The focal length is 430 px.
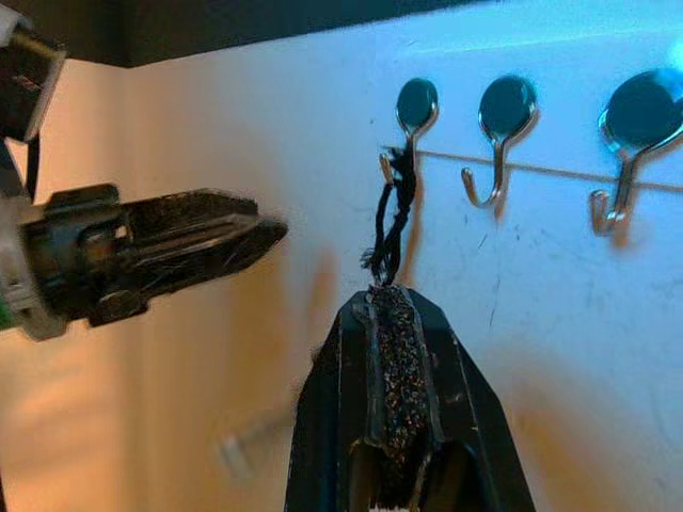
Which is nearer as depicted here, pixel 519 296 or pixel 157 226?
pixel 519 296

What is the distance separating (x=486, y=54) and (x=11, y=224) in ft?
0.520

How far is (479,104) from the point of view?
126mm

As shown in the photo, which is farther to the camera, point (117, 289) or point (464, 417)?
point (117, 289)

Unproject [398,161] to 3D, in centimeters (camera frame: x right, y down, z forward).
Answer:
(2.0, -3.1, 15.1)

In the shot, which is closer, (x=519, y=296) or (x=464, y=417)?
(x=464, y=417)

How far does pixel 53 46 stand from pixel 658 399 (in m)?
0.218

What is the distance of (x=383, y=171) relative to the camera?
15.6 cm

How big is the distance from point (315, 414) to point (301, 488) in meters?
0.012

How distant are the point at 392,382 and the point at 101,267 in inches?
4.59

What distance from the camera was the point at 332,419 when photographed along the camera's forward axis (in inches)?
2.79

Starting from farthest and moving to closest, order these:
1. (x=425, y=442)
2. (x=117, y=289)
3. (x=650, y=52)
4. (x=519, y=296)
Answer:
(x=117, y=289) → (x=519, y=296) → (x=650, y=52) → (x=425, y=442)

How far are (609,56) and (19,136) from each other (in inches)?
7.73

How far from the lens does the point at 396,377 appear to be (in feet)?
0.245

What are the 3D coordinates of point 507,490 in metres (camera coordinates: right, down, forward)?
(0.024, 0.035, 0.064)

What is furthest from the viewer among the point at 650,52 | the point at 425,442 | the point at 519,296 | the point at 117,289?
the point at 117,289

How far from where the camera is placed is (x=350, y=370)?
0.254ft

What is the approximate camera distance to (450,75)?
0.433 ft

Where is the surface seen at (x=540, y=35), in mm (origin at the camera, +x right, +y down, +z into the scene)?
(52, -56, 112)

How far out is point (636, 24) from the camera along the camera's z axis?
0.316 ft

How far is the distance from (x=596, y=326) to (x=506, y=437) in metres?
0.052

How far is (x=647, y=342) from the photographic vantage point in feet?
0.327

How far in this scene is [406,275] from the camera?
0.152 metres
